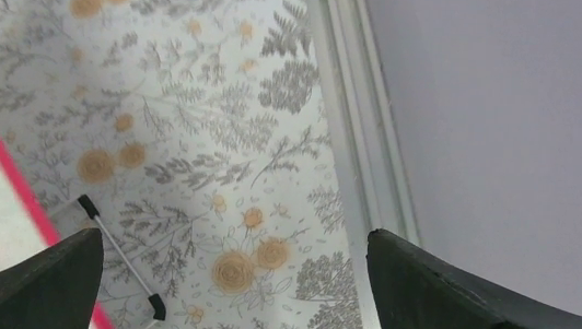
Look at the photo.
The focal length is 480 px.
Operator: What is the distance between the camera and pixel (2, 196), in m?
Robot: Approx. 0.209 m.
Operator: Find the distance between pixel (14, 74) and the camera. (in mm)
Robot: Approx. 506 mm.
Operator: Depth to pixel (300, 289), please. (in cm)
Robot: Approx. 43.6 cm.
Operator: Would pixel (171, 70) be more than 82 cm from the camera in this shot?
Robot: No.
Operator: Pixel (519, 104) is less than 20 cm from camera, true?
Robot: No.
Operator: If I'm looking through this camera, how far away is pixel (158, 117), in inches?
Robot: Approx. 19.3 in.
